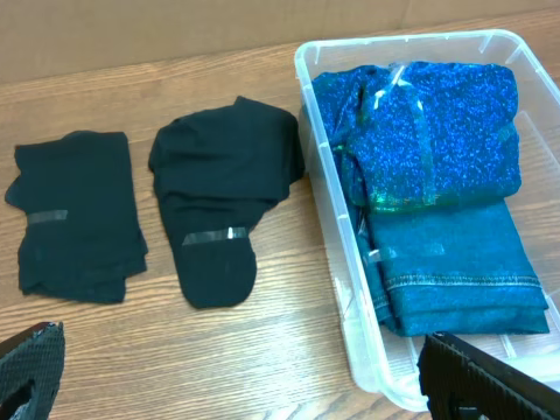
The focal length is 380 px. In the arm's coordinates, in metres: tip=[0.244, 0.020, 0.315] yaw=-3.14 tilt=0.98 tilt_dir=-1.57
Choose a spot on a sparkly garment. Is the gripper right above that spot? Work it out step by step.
Sparkly garment: pixel (419, 117)
Spot straight below the gripper: (241, 408)
Error right in the image ≈ 0.177 m
Error up in the image ≈ 0.259 m
Image right, in the arm's axes = (cos(yaw), sin(yaw)) = (cos(-3.14), sin(-3.14)) = (-1.000, -0.002)
Image up, in the arm's axes = (-sin(yaw), cos(yaw)) = (0.002, -1.000)
Move = error right × image right + error up × image up = 0.177 × (-1.000, -0.002) + 0.259 × (0.002, -1.000) = (-0.176, -0.259) m
Goal = tip + move = (0.244, 0.020) + (-0.176, -0.259) = (0.068, -0.239) m
Length of the move = √((-0.176)² + (-0.259)²) = 0.313 m
Lined up (within 0.02 m)? 0.313 ≥ 0.02, so no
